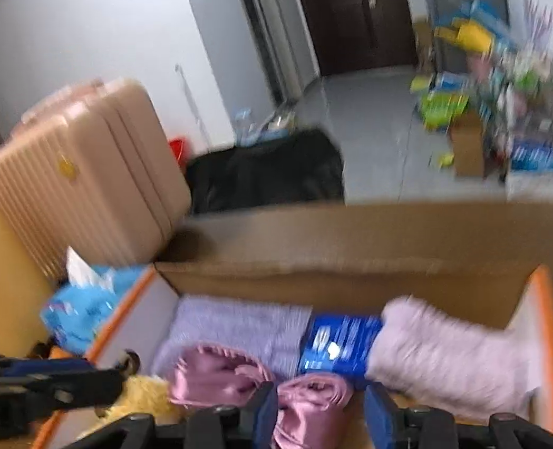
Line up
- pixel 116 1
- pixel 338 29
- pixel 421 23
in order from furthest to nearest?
pixel 338 29
pixel 421 23
pixel 116 1

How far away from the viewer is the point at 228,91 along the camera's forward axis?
2.712 meters

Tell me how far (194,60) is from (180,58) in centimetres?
11.4

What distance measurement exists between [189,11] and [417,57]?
2644 millimetres

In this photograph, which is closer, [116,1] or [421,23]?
[116,1]

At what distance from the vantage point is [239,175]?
114.4 cm

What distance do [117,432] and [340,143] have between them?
2686 millimetres

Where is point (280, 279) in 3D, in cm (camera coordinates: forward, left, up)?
(30.4, -0.3, -4.2)

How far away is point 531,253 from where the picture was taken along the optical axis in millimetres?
315

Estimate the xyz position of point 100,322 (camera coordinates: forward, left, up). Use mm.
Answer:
(348, 174, -87)

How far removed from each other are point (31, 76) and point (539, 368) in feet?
12.765

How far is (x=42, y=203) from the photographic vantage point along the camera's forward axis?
44.2 cm

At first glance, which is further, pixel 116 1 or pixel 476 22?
pixel 116 1

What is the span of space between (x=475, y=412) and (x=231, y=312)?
20.6cm

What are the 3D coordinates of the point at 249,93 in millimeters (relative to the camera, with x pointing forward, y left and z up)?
(2991, 232, 1046)

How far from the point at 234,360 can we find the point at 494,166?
6.328ft

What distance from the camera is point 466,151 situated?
68.32 inches

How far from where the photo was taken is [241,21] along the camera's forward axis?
114.15 inches

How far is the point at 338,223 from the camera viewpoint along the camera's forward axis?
44.4 cm

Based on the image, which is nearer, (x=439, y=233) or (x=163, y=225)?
(x=439, y=233)

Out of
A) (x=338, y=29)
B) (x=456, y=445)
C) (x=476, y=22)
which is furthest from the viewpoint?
(x=338, y=29)

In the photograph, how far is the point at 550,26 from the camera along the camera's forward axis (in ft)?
4.086

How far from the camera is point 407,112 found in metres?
2.834
